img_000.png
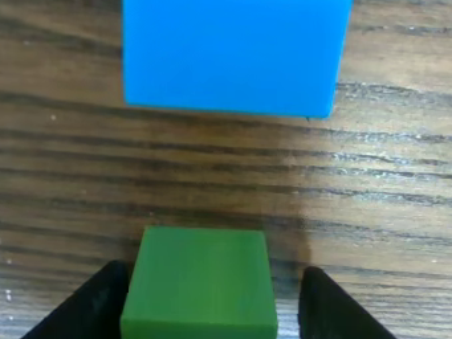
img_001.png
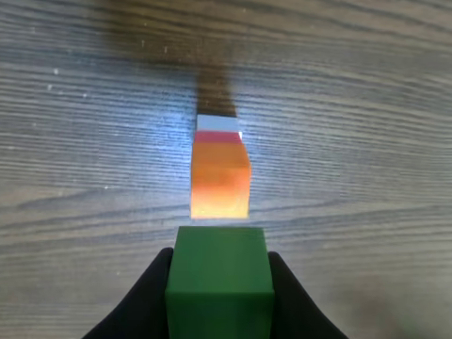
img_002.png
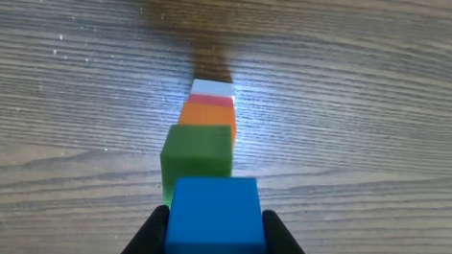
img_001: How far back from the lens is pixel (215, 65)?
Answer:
approx. 183 millimetres
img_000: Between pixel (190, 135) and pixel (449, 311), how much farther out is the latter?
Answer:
approx. 22 millimetres
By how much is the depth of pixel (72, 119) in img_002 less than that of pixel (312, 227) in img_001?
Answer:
32 millimetres
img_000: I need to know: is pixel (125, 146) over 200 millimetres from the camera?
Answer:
no
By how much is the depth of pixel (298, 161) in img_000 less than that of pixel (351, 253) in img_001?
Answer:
175 millimetres
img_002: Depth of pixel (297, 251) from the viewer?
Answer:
approx. 71 millimetres
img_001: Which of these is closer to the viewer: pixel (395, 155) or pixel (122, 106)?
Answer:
pixel (122, 106)
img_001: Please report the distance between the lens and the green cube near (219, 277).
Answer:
approx. 79 millimetres
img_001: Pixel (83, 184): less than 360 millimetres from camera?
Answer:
yes
